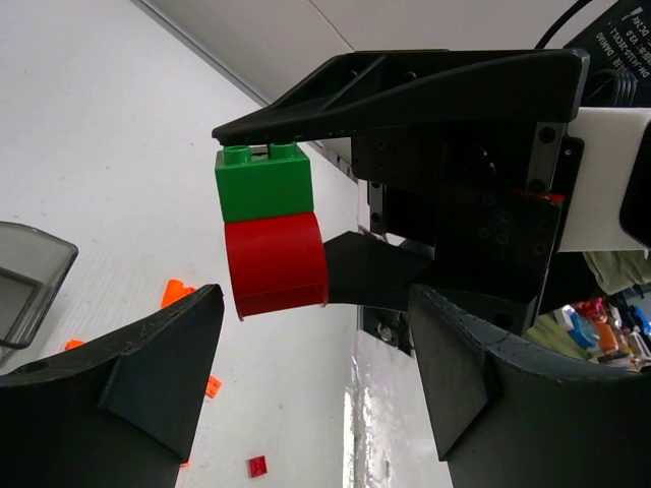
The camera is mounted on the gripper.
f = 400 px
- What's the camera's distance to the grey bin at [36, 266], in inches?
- 10.9 inches
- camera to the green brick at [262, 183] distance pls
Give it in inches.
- 5.1 inches
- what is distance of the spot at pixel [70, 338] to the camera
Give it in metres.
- 0.314 metres
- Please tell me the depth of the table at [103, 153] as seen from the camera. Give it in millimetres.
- 409 millimetres
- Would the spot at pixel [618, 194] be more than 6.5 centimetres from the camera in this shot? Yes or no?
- Yes
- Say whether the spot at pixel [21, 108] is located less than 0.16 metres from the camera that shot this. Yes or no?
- No
